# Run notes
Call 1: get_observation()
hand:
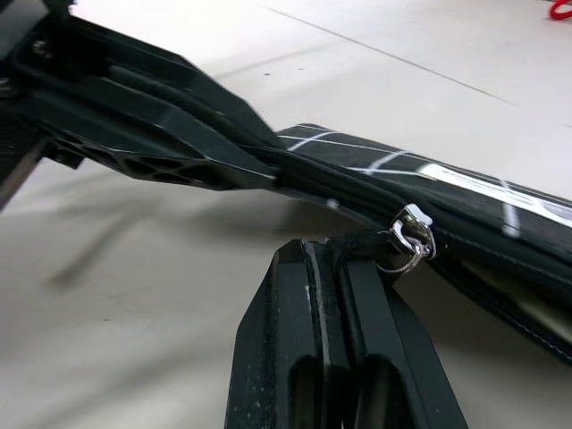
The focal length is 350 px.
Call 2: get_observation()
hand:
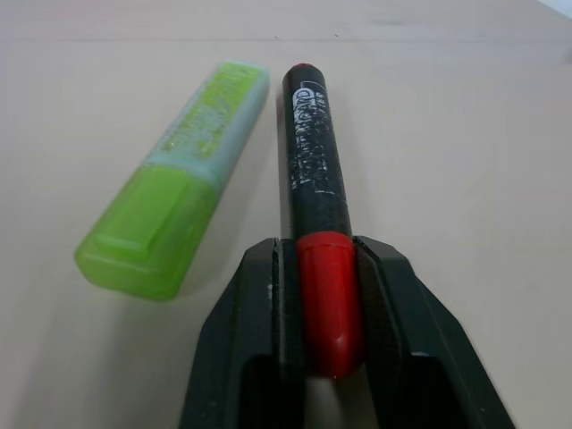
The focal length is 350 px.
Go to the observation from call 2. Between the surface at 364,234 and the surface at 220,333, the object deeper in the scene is the surface at 364,234.
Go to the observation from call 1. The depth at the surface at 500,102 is 23.5 cm.
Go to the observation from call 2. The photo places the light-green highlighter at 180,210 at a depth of 9.6 cm.
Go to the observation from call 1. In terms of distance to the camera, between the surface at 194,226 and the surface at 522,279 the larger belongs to the surface at 194,226.
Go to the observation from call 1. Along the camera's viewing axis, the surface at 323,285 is 7.0 cm out.
